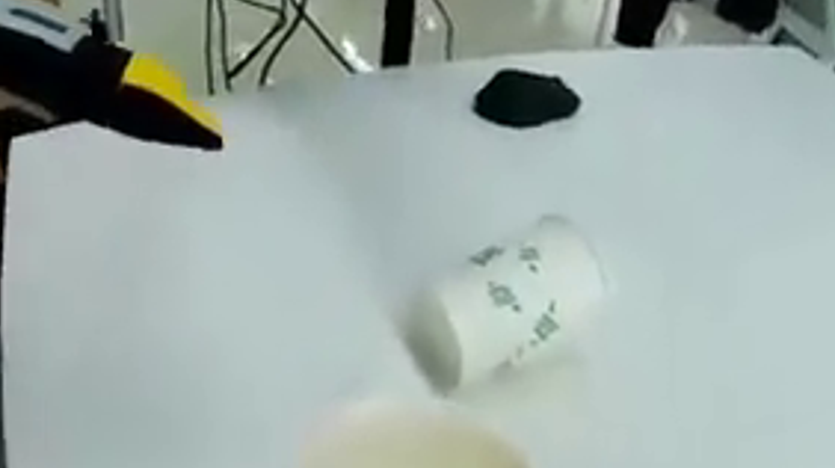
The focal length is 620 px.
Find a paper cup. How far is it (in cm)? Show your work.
Position in the image: (528, 288)
Edges: (478, 251), (531, 357)
Apparent size = sqrt((531 - 478)**2 + (357 - 251)**2) = 119 px
True size ~ 5.8 cm
Distance = focal length * true size / apparent size = 620 * 5.8 / 119 = 30.2 cm
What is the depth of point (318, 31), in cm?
249.0
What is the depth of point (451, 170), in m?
0.46
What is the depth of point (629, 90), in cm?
60.5
